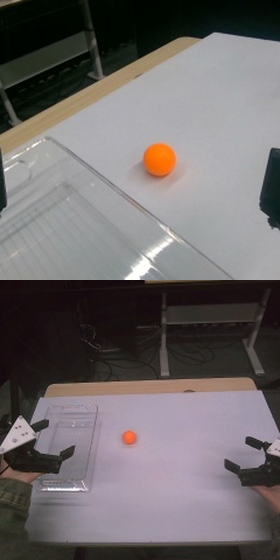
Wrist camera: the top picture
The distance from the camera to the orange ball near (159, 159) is 31.4 centimetres.
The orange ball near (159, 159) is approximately 4.2 centimetres in width.
